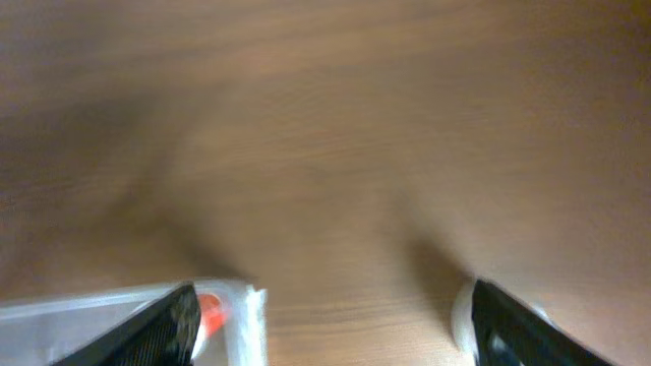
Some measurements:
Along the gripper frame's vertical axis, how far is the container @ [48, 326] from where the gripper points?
19.2 centimetres down
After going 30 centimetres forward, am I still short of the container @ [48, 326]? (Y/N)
N
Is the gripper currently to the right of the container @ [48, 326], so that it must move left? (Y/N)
Y
